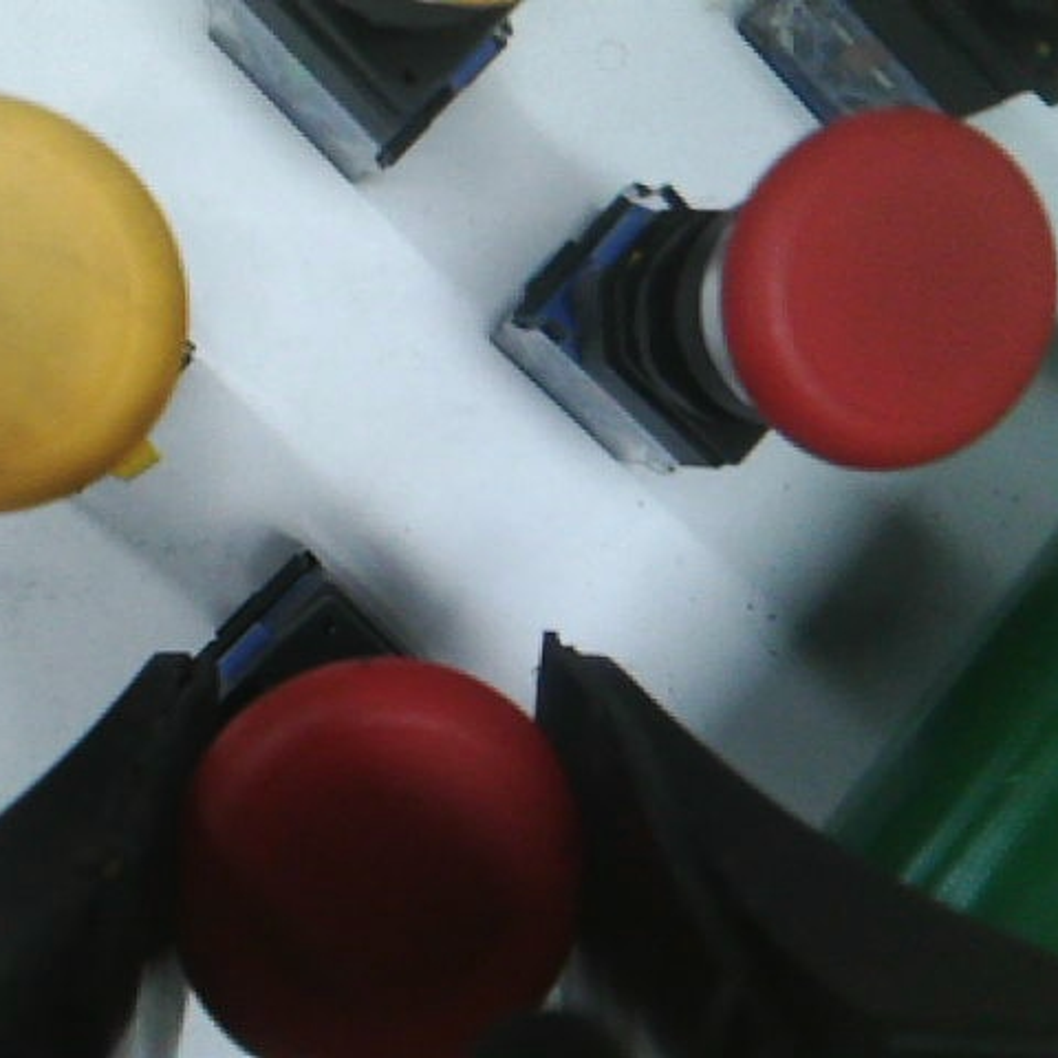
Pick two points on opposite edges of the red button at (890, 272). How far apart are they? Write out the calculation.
True size ≈ 3.6 cm
Opposite edges: (890, 111), (890, 466)
Apparent size = 466 − 111 = 355 px
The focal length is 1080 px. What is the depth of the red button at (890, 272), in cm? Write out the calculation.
Depth = focal length × true size ÷ apparent size = 1080 × 3.6 ÷ 355 = 11.0 cm
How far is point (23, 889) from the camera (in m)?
0.074
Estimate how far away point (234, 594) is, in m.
0.175
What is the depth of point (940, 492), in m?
0.199
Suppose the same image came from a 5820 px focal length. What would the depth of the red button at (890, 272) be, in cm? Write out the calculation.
Depth = focal length × true size ÷ apparent size = 5820 × 3.6 ÷ 355 = 59.0 cm
